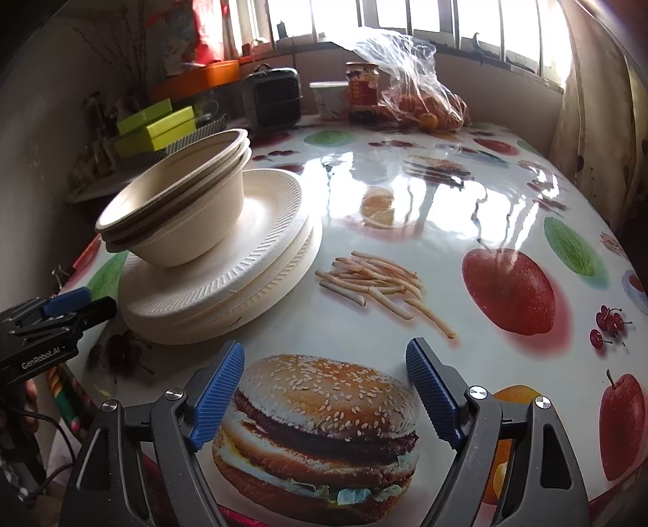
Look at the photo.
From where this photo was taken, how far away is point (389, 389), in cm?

About 10.8 centimetres

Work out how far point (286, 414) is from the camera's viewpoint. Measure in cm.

About 10.3 centimetres

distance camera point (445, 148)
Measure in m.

About 0.325 metres

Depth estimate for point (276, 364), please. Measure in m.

About 0.122 metres

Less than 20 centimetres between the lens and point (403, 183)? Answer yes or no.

No

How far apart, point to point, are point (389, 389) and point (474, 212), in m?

About 0.184 metres

